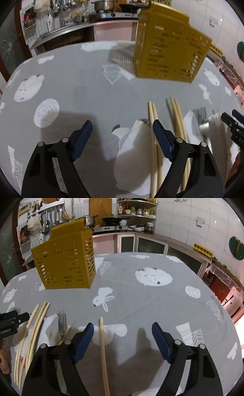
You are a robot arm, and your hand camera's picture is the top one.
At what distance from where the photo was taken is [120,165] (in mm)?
94

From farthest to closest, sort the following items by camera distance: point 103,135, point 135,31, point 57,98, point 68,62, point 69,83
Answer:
1. point 135,31
2. point 68,62
3. point 69,83
4. point 57,98
5. point 103,135

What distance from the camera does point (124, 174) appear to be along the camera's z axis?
8.6 cm

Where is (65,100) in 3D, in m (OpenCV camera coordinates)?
(-0.097, 0.006, 0.143)

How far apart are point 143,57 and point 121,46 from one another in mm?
145

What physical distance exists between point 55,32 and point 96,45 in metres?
0.810

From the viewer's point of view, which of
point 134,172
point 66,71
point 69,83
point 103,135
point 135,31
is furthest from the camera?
point 135,31

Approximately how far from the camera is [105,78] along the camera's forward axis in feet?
0.585

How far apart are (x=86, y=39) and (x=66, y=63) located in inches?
33.19

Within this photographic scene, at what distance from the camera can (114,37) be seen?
0.968 m

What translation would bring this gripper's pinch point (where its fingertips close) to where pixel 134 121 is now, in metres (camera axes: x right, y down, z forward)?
(0.019, 0.001, 0.001)

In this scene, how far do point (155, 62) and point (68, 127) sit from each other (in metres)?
0.184

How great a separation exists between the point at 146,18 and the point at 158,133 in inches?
6.36

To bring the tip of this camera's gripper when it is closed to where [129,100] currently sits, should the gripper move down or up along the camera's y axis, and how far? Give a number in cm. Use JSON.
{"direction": "up", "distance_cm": 2.9}

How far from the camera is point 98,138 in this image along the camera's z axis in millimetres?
114

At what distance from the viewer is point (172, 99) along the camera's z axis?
5.98 inches

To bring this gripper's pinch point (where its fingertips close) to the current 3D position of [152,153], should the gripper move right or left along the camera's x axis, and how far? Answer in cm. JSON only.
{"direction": "right", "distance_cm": 4.1}

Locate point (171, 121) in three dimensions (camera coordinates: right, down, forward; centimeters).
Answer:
(7.9, 4.0, 13.2)

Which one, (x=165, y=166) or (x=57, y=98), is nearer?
(x=165, y=166)

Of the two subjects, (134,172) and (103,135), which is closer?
(134,172)

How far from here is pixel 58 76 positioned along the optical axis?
0.177 metres

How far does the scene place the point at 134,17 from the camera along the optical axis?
2.893 feet

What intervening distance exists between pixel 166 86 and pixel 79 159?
0.197 m

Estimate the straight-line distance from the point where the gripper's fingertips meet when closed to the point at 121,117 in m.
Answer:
0.006

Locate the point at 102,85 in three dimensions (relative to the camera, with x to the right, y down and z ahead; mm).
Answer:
(-36, -20, 167)

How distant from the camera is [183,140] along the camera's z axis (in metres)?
0.068

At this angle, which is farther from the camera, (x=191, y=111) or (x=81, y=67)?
(x=81, y=67)
